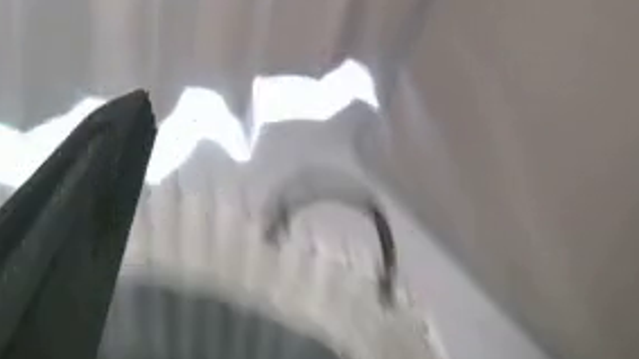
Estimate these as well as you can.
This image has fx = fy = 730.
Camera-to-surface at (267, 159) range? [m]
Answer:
About 1.55 meters.
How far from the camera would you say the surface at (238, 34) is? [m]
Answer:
About 1.41 meters.
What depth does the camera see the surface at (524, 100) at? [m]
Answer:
About 1.25 meters.
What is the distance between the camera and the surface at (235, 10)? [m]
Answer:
About 1.37 meters.
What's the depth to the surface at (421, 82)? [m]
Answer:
About 1.44 meters.
